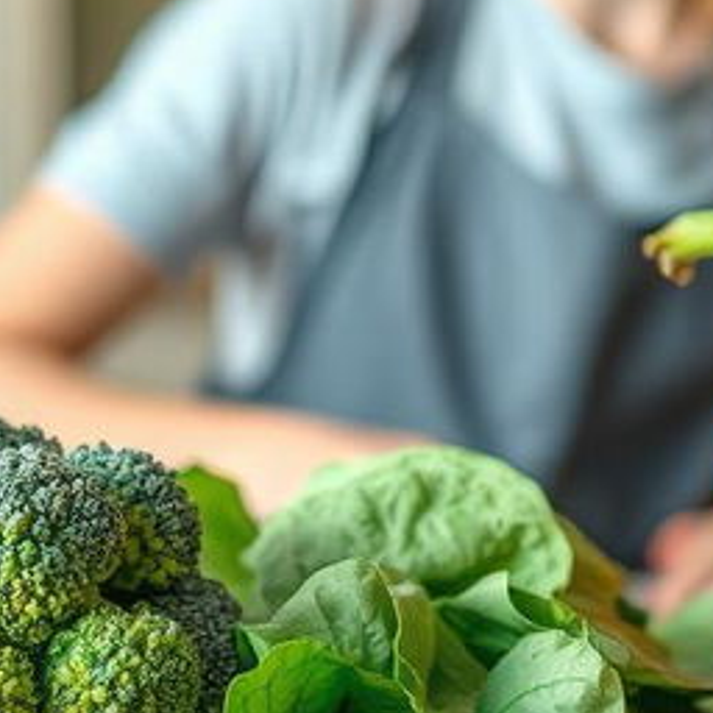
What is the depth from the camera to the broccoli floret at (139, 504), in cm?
93.5
